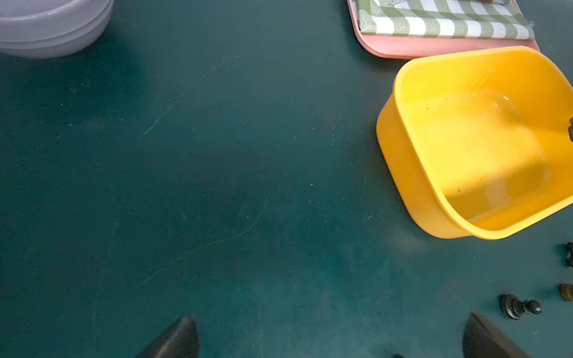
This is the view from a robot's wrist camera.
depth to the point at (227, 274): 23 centimetres
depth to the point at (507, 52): 28 centimetres
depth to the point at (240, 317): 22 centimetres
